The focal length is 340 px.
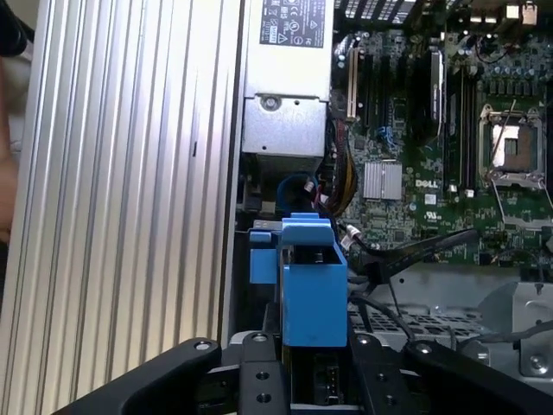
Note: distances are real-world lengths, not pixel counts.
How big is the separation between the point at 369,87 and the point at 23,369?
1.749 feet

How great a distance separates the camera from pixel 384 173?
1.291ft

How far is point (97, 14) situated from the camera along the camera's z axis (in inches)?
17.36

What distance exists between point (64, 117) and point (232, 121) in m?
0.294

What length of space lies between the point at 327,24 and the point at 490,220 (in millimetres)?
297

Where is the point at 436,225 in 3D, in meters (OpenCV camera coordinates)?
(0.187, 0.017, 0.399)

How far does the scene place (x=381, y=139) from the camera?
40.3 cm

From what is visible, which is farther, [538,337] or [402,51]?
[402,51]

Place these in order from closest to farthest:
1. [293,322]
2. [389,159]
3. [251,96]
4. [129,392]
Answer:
[129,392] < [293,322] < [251,96] < [389,159]

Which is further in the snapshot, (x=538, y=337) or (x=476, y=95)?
(x=476, y=95)

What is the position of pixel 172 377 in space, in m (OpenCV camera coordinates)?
(-0.029, 0.045, 0.093)

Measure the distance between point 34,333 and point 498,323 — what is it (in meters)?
0.515

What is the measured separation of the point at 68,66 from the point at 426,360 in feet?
1.675

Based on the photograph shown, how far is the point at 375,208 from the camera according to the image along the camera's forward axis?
0.399m

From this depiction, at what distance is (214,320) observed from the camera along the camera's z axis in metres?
0.413

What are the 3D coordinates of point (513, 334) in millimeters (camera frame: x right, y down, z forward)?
(195, 101, 278)

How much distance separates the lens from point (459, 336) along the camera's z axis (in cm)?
31.3

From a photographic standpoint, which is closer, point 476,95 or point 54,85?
point 476,95

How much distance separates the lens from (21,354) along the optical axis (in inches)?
15.91

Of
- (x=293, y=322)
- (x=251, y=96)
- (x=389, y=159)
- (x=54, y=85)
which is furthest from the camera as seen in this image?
(x=54, y=85)

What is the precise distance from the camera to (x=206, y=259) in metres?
0.419

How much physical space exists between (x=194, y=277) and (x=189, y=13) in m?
0.339

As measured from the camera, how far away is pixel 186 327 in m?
0.412
